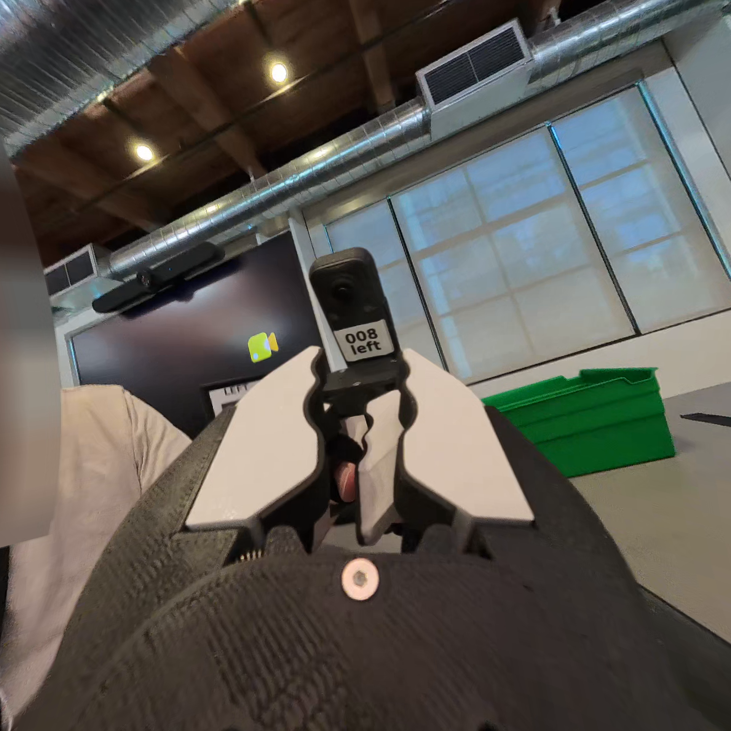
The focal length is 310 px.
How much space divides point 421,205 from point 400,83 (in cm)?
96.1

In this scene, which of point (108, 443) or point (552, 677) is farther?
point (108, 443)

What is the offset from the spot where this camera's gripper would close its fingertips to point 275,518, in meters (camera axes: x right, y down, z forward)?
(-0.018, 0.039, -0.080)

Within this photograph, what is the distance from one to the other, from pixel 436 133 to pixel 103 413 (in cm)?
279.7

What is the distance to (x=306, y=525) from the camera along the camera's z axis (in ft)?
0.24

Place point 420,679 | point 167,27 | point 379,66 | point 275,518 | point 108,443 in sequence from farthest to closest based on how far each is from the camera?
point 379,66
point 167,27
point 108,443
point 275,518
point 420,679

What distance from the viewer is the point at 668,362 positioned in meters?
2.42

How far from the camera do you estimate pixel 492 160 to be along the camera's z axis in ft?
9.45

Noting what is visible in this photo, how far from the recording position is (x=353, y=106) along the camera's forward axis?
2722 millimetres

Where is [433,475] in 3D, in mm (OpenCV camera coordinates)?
(16, 26, 72)

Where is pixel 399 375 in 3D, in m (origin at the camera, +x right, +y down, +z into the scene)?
(0.014, 0.004, 0.123)

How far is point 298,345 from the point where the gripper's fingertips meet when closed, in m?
1.48

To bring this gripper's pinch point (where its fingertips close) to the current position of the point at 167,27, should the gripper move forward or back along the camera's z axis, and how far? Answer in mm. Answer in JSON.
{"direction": "forward", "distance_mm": 1224}

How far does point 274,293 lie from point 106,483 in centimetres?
138.5

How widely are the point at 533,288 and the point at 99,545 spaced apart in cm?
314.5

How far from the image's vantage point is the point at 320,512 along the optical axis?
7.7 centimetres

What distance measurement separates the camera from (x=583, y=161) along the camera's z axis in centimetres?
270.1

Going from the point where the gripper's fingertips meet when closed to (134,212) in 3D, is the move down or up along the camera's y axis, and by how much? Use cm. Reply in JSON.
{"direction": "up", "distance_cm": 137.8}

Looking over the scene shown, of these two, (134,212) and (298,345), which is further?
(134,212)

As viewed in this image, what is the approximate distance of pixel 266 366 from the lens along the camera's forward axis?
1614 millimetres

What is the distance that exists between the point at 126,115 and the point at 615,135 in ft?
12.79

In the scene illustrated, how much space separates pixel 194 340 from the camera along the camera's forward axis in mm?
1731

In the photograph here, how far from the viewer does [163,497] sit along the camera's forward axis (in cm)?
6.7

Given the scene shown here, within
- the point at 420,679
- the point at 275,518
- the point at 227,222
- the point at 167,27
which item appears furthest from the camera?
the point at 227,222

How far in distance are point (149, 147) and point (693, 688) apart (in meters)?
3.47

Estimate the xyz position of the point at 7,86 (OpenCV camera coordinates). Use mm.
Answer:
(-1599, -1247, 1369)

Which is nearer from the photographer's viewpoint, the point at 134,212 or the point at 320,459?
the point at 320,459
